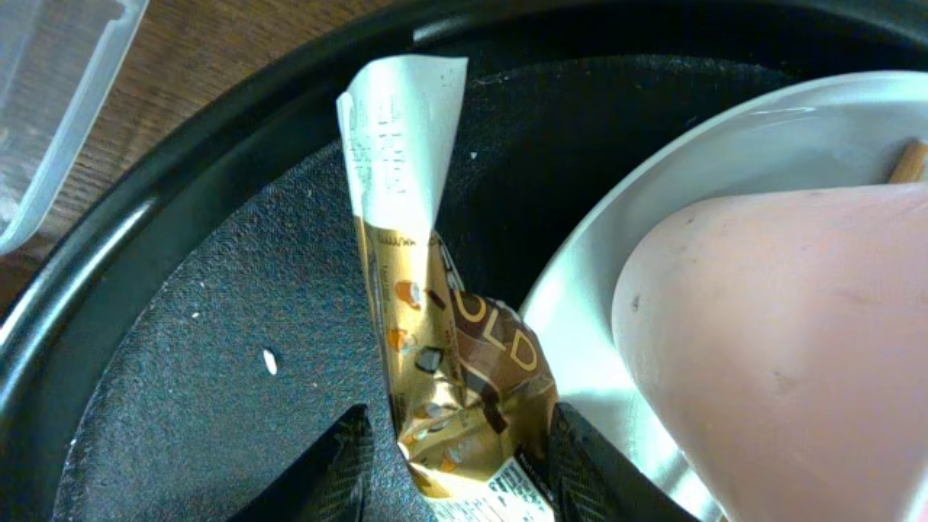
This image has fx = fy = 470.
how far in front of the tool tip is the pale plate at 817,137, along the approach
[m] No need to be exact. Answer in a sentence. The fingertips would draw even with the pale plate at 817,137 after a forward move of 0.05m.
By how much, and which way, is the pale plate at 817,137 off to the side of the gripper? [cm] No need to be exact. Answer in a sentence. The left-right offset of the pale plate at 817,137 with respect to the end effector is 9cm right.
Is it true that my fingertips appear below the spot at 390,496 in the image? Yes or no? No.
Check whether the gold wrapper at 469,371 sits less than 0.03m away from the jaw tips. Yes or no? Yes
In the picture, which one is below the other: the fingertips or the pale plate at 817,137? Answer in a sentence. The fingertips appear below the pale plate at 817,137 in the picture.
